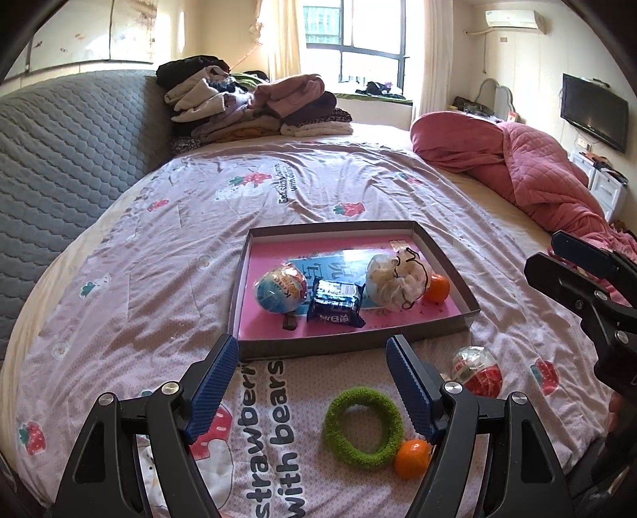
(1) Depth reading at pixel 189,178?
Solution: 65.6 centimetres
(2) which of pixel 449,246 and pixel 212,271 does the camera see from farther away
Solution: Pixel 449,246
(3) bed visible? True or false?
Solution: True
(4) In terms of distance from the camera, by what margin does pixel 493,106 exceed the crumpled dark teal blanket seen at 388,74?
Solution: Not found
